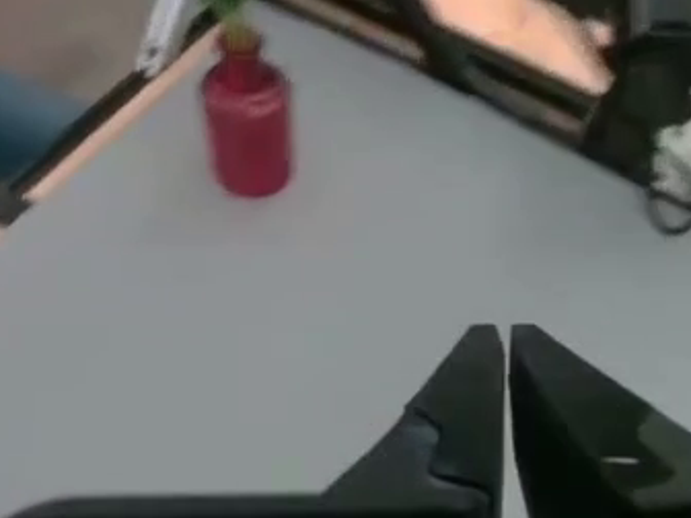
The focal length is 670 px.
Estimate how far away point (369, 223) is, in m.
0.493
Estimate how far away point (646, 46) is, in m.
0.444
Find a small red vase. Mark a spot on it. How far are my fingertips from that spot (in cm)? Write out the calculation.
Where the fingertips would meet: pixel (504, 352), depth ~ 10.9 cm
Small red vase: pixel (249, 124), depth ~ 43.0 cm
Ahead = object depth - fingertip depth = 43.0 - 10.9 = 32.1 cm
Right of the fingertips ~ -13.4 cm
Down from the fingertips ~ -9.3 cm
Total distance = sqrt(ahead**2 + right**2 + down**2) = sqrt(32.1**2 + (-13.4)**2 + (-9.3)**2) = 36.0 cm
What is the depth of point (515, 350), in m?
0.096
